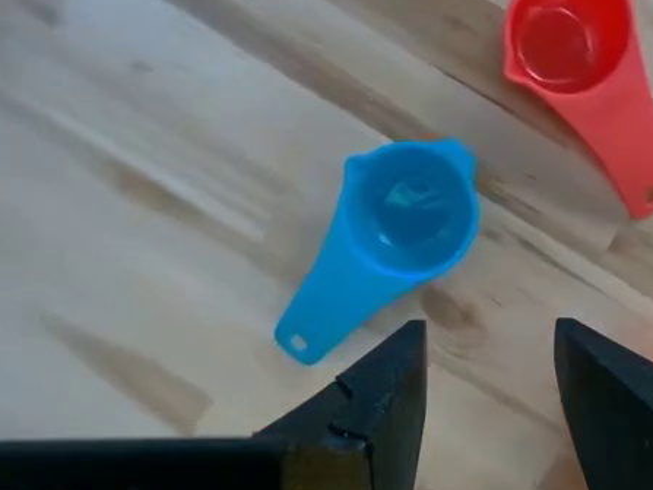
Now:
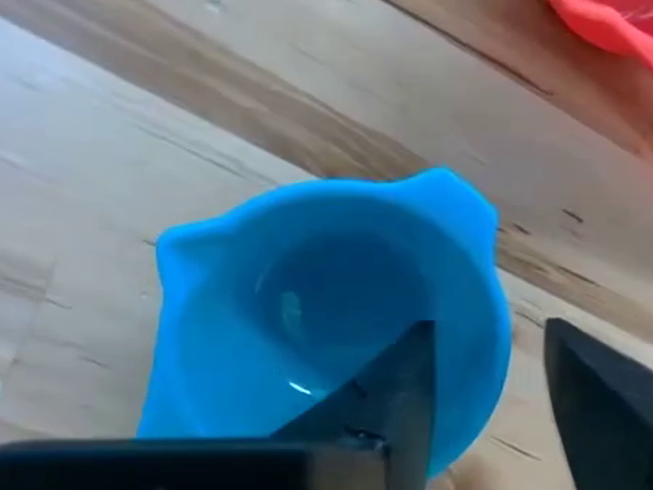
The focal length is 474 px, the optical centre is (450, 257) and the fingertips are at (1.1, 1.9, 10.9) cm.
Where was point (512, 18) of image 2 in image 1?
[497, 79]
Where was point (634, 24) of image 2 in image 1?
[540, 83]
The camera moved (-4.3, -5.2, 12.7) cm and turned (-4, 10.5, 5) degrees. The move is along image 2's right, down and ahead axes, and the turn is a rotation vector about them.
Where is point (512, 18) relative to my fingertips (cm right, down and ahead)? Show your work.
Same point in image 1: (497, 79)
Lens distortion: small
Without the rotation = (497, 79) rotated by (4, -10.5, -5) degrees = (392, 40)
Shift in x = 392 - 512 = -120 px
Pixels from centre = 392 - 450 = -58 px
Depth = (focal length * move right - pixels from centre * move ahead) / shift = (474 * (-4.3) - (-58) * 12.7) / (-120) = (-2038.2 - (-736.6)) / (-120) = -1301.6 / (-120) = 10.8 cm
Right of the camera = (x - centre x) * depth / focal length = (512 - 450) * 10.8 / 474 = 1.4 cm
Down from the camera = (y - centre y) * depth / focal length = (18 - 257) * 10.8 / 474 = -5.4 cm
From the fingertips = (right, down, depth) - fingertips = (1.4, -5.4, 10.8) - (1.1, 1.9, 10.9) = (0.3, -7.3, -0.1) cm
Between the fingers? no
